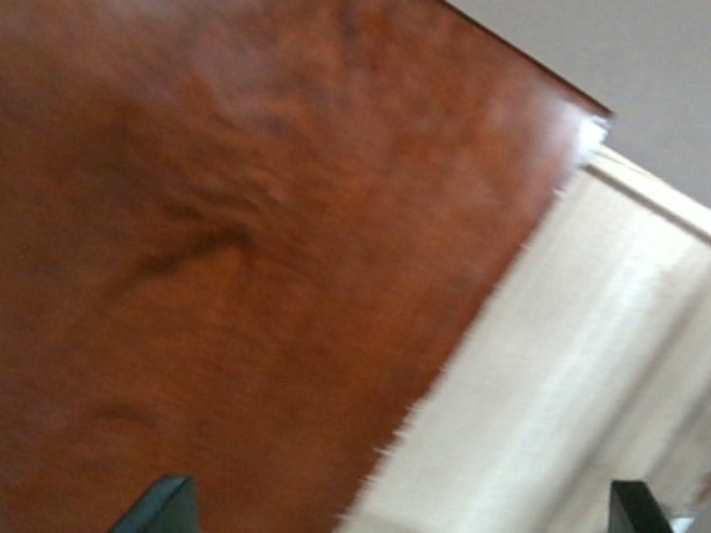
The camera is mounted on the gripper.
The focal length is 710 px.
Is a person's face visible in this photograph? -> No, no face is visible.
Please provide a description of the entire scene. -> A shiny reddish-brown surface with darker markings fills much of the view on the left. A pale cream material resembling fabric, with a frayed edge and soft folds, lies on the right, and a plain grey area is visible at the upper right. Two dark gripper tips appear along the bottom, and the image is somewhat blurred.
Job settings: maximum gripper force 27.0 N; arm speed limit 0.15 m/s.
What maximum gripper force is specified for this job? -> 27.0 N
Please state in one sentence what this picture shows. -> The picture shows a glossy reddish-brown surface beside a cream, cloth-like material with a frayed edge, with the dark tips of a gripper visible at the bottom.
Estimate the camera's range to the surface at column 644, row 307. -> roughly 15.0 inches
